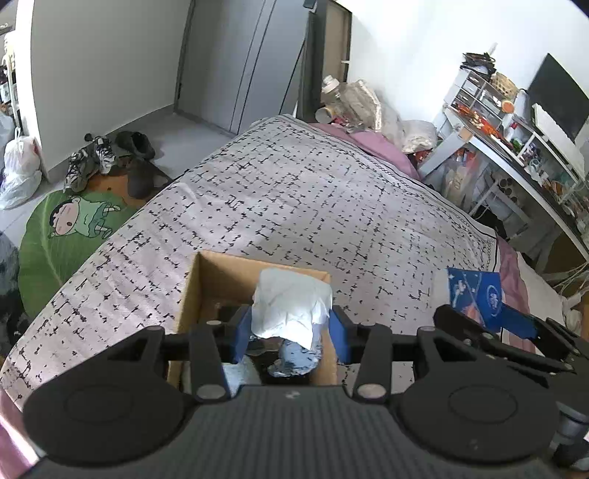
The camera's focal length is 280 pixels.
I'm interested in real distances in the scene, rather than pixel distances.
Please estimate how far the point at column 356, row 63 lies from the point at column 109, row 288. about 1.217 meters
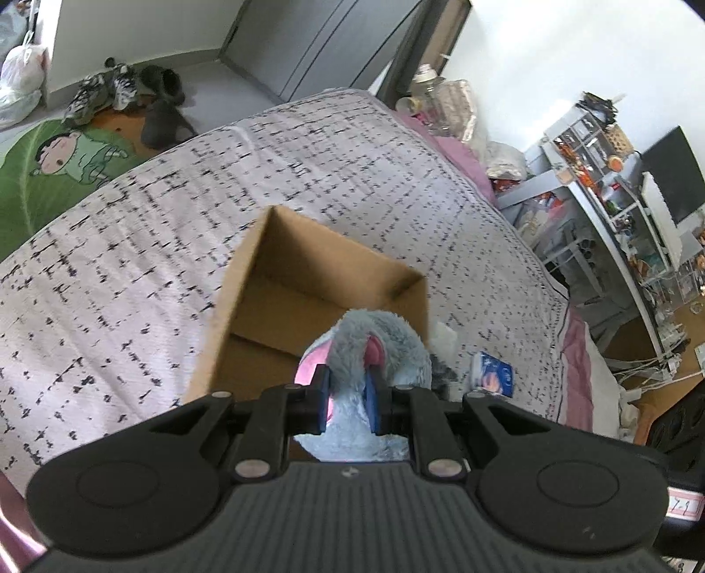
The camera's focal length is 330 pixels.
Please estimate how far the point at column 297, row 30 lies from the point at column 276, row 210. about 1.351 meters
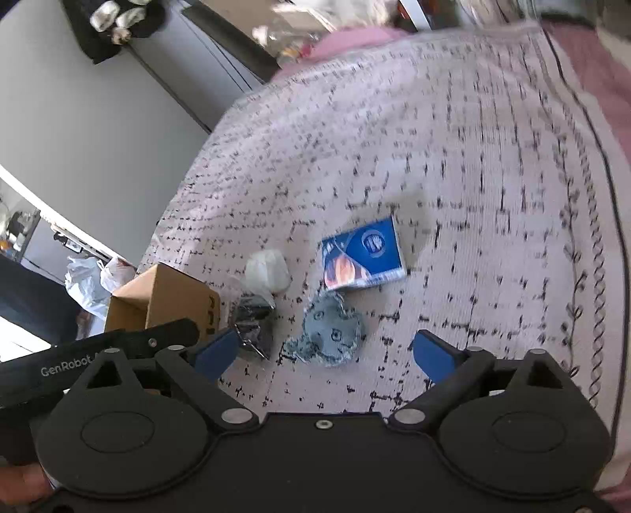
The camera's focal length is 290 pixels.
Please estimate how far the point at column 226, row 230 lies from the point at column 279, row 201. about 0.099 meters
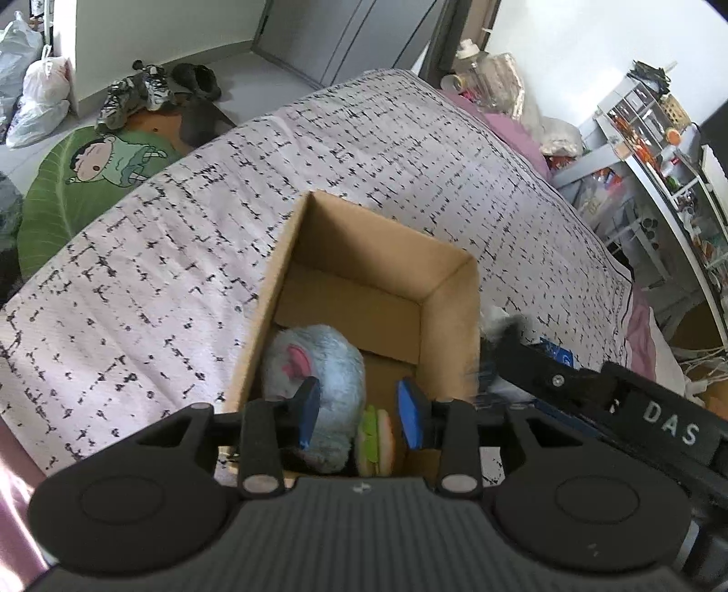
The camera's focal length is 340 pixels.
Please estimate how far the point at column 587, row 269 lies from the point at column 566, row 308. about 0.178 meters
